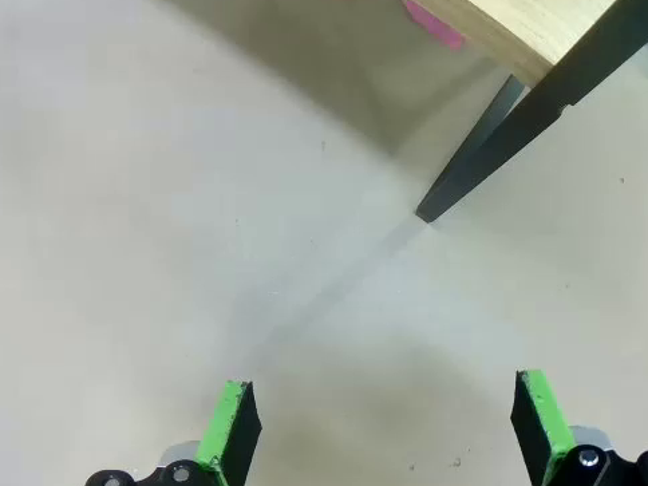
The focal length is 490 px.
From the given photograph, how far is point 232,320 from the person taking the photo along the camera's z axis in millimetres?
252

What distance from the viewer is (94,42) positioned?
275 mm

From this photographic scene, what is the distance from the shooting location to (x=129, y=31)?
0.28 meters

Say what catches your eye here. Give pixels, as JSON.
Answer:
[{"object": "pink scrap", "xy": [431, 24]}]

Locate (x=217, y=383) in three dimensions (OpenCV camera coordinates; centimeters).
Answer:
(-5.8, 7.5, 24.6)

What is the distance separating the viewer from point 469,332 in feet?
0.84

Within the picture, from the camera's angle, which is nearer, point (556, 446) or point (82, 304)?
point (556, 446)

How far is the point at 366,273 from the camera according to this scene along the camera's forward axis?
0.848 ft

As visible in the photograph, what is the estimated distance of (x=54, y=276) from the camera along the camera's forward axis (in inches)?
9.89

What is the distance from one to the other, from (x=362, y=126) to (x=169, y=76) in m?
0.12

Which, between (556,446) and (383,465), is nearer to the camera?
(556,446)

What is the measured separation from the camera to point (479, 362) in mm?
253

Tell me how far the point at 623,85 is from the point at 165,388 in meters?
0.36

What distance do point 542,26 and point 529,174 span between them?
0.18 metres

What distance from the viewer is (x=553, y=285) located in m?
0.26

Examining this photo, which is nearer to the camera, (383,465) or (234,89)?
(383,465)

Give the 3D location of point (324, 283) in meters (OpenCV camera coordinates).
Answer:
(0.000, 0.021, 0.257)

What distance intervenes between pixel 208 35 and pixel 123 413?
0.23 m
